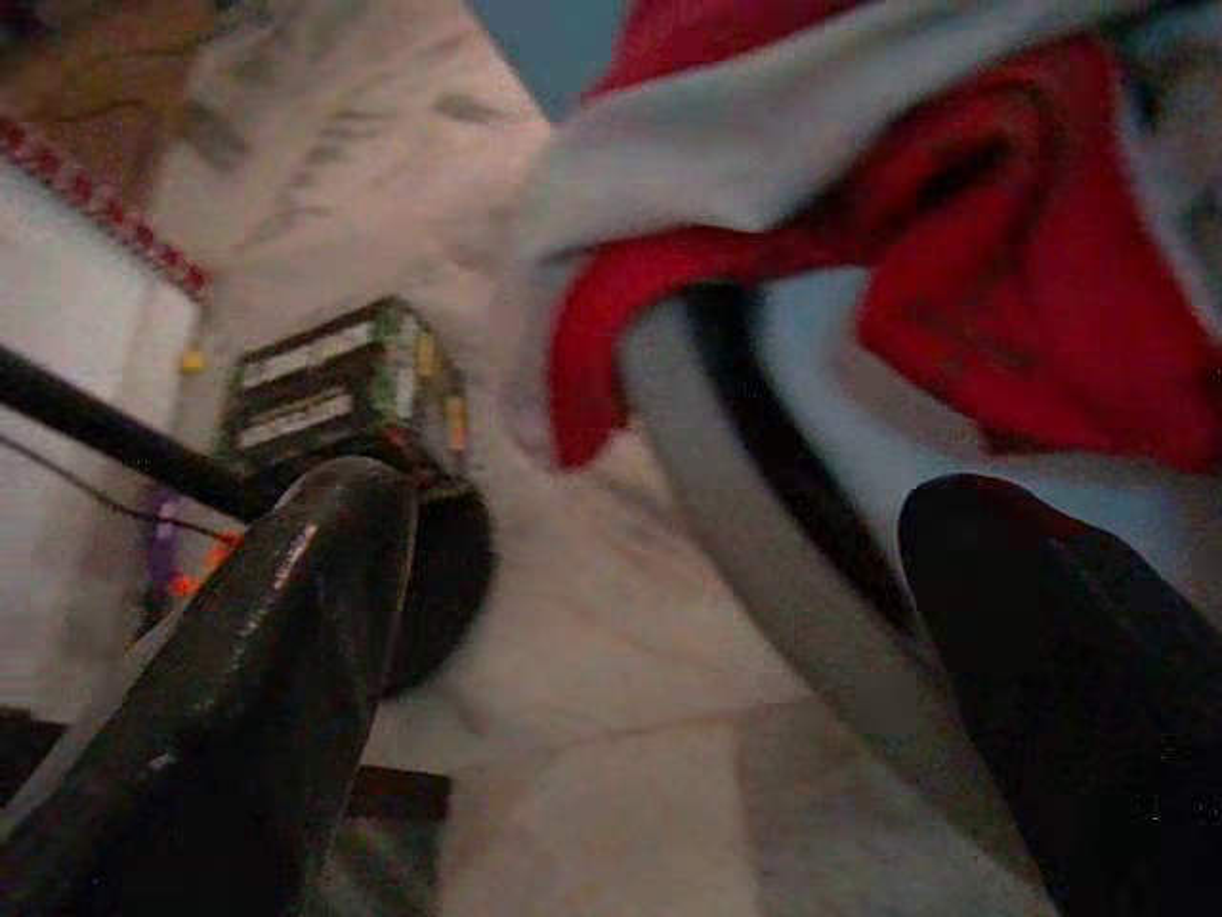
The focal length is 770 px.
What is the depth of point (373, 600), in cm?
8.3
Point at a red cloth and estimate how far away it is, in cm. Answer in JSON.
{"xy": [1024, 297], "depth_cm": 11.3}
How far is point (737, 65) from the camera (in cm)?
13.3
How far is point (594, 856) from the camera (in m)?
0.670
